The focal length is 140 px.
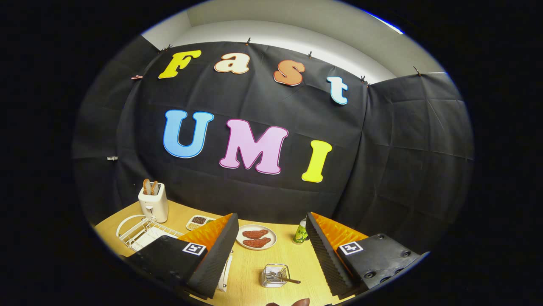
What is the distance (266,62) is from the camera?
2.216 feet

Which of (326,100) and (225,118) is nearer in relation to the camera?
(225,118)

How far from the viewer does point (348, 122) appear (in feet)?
2.768

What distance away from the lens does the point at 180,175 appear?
67.5 cm

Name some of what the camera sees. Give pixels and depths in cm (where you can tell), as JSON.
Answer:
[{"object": "green can", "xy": [301, 231], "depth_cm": 51.7}, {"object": "white wire dish rack", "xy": [142, 235]}, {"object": "wooden table", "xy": [250, 265]}, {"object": "small wire basket", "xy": [275, 275]}, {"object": "toaster", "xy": [153, 204]}, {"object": "white plate", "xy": [256, 237], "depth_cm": 53.0}]

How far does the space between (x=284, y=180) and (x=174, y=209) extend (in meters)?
0.674

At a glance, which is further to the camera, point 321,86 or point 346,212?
point 346,212

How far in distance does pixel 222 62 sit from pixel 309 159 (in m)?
0.900

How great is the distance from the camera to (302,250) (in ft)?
1.615

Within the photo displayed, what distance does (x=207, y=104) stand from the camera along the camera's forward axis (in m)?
0.657

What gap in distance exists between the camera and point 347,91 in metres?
0.810

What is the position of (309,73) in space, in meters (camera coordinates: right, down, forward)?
(0.226, -0.648, 0.738)

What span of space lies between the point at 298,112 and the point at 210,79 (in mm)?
581

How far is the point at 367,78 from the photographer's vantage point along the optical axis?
810 mm

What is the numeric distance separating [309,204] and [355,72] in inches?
49.02

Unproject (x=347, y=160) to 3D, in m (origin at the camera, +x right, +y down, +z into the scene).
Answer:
(0.506, 0.018, 0.883)

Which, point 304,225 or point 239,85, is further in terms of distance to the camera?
point 239,85

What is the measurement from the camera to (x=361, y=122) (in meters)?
0.866
